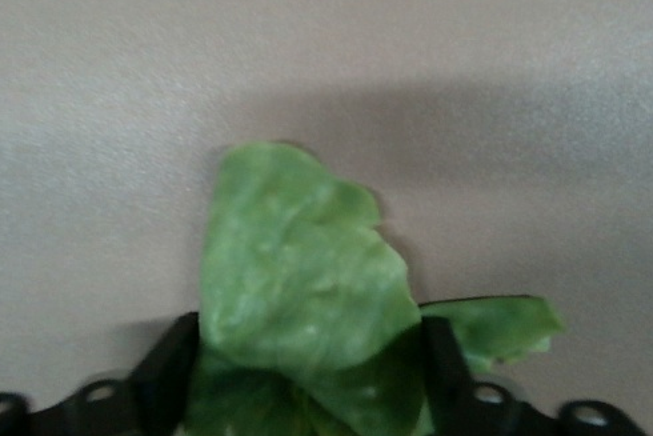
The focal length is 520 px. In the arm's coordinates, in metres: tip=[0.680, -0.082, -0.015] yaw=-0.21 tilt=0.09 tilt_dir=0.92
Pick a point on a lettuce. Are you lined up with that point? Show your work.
Lettuce: pixel (309, 382)
Spot straight below the gripper: (312, 353)
Offset right in the image ≈ 0.000 m
Offset up in the image ≈ 0.007 m, after correcting for the viewing angle (in raw pixels, the point is below the landing spot)
Image right, in the arm's axes = (cos(yaw), sin(yaw)) = (cos(-0.21), sin(-0.21)) = (0.978, -0.208)
Image up, in the arm's axes = (-sin(yaw), cos(yaw)) = (0.208, 0.978)
Move = offset right · image right + offset up · image up = 0.000 · (0.978, -0.208) + 0.007 · (0.208, 0.978) = (0.001, 0.007) m
New position = tip + move = (0.680, -0.082) + (0.001, 0.007) = (0.681, -0.075) m
Distance to move = √(0.001² + 0.007²) = 0.007 m
Lined up (within 0.02 m)? 0.007 < 0.02, so yes
